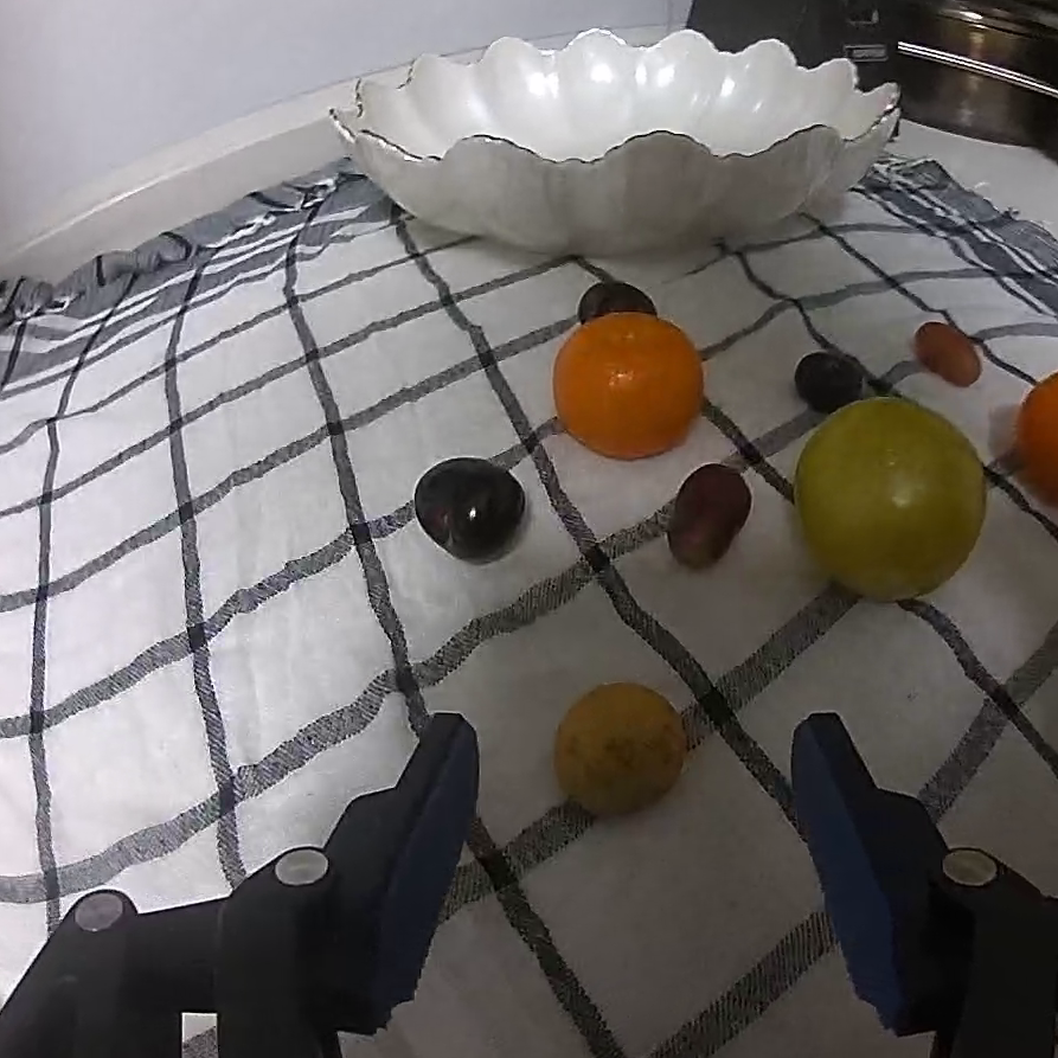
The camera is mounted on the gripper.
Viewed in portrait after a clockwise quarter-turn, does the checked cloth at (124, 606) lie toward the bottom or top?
top

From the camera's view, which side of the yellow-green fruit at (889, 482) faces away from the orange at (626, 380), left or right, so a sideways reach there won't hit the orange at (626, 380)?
right

